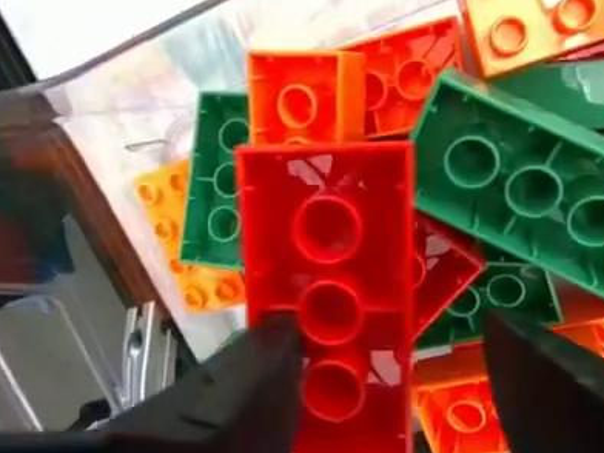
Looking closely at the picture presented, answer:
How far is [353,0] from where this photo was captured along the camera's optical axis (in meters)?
0.19

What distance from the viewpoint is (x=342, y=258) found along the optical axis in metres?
0.09

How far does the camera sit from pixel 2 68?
264mm

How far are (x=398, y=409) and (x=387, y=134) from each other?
3.68 inches

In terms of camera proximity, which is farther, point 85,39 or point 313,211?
point 85,39

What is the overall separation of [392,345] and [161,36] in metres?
0.19

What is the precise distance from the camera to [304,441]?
0.10 metres

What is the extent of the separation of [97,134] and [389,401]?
214 mm

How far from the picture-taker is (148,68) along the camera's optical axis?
23.3 centimetres

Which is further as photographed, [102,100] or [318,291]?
[102,100]

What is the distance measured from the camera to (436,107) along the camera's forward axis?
0.12m

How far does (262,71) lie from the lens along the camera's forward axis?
0.14 m

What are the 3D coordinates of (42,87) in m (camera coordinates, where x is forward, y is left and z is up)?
(0.259, 0.125, 0.067)

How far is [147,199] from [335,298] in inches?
5.56

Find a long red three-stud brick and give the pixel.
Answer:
[330,296]

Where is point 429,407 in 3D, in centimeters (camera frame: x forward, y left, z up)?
(16.9, -4.4, -6.3)

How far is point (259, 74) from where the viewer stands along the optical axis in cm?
14.4

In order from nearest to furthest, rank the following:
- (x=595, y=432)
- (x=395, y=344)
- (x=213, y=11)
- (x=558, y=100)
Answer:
(x=595, y=432) → (x=395, y=344) → (x=558, y=100) → (x=213, y=11)
